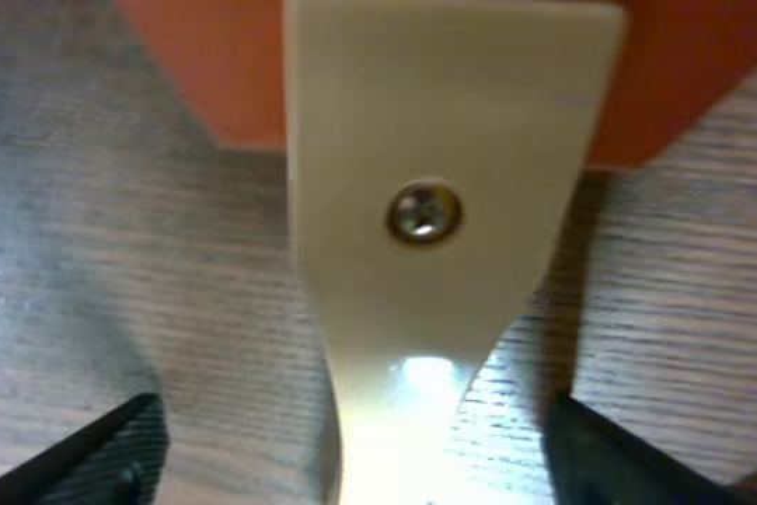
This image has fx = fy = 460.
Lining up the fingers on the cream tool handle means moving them 1.2 cm right and 5.2 cm up.
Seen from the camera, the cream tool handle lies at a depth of 5.5 cm.
